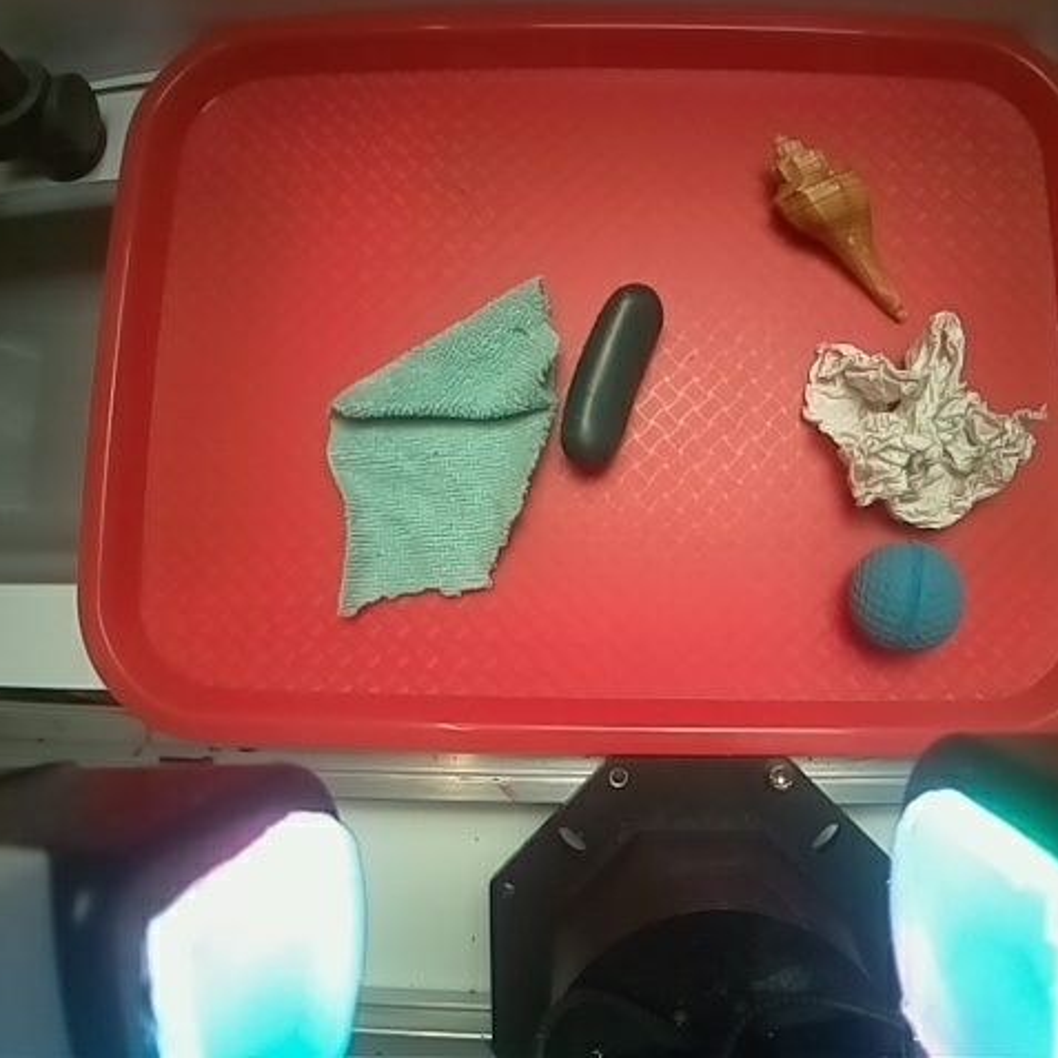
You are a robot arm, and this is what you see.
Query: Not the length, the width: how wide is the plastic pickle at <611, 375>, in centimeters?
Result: 2.3
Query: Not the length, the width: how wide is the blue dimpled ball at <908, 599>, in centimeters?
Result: 3.8
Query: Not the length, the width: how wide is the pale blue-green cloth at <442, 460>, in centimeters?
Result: 8.3
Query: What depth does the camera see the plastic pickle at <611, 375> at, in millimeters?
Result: 256
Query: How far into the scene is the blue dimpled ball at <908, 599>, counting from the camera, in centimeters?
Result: 24.3
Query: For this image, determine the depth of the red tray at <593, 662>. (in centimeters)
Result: 26.4
